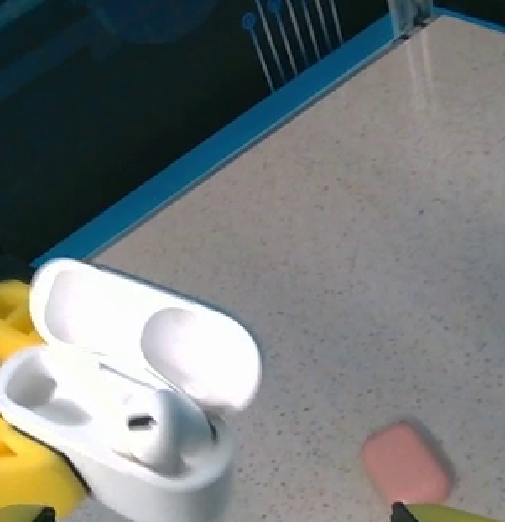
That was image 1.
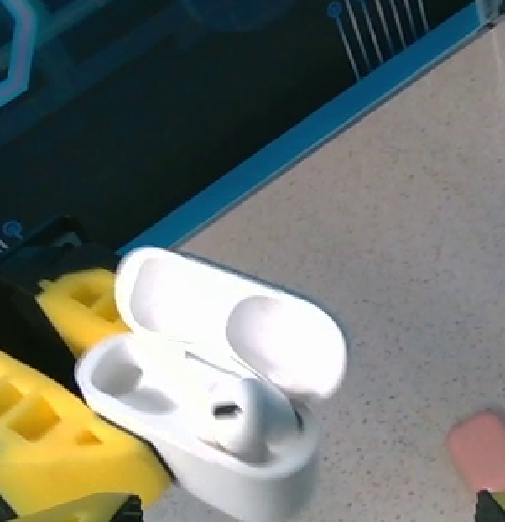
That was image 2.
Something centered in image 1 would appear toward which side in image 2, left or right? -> right
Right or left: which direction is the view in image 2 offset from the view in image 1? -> left
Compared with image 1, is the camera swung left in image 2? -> yes
